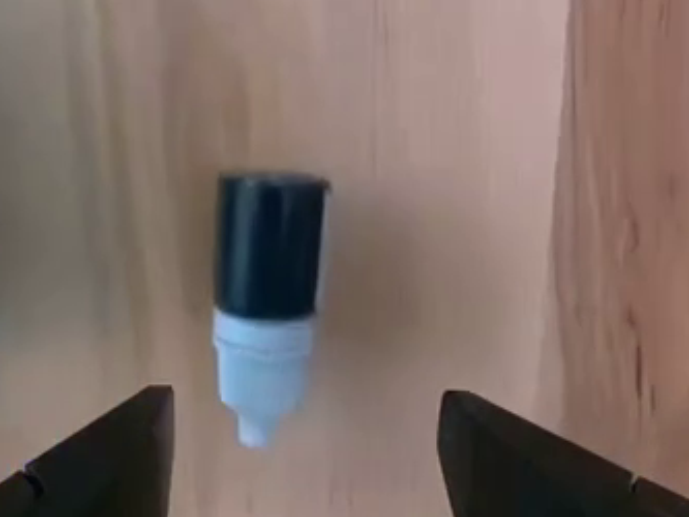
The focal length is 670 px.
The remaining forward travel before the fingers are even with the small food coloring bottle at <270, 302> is 1 cm.
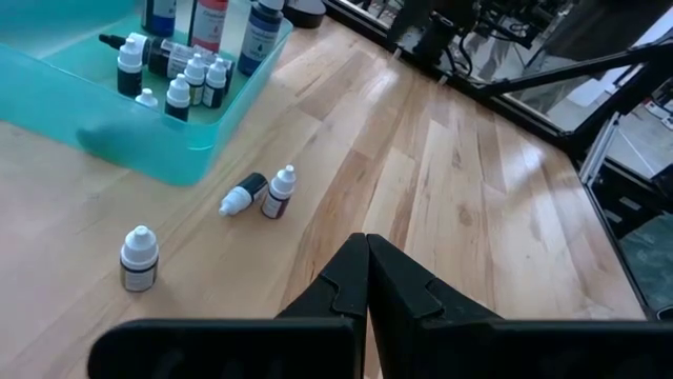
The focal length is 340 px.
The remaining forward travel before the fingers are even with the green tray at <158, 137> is 14 cm.
